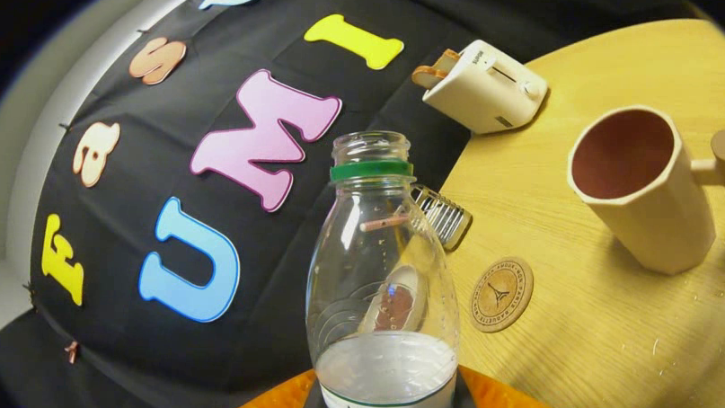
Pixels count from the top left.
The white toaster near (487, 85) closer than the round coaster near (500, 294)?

no

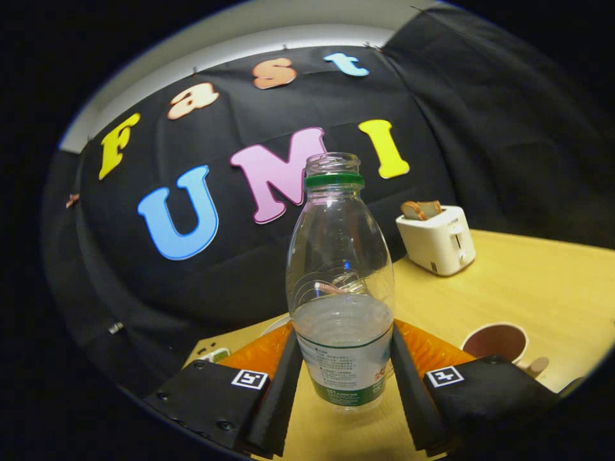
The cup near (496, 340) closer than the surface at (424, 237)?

yes

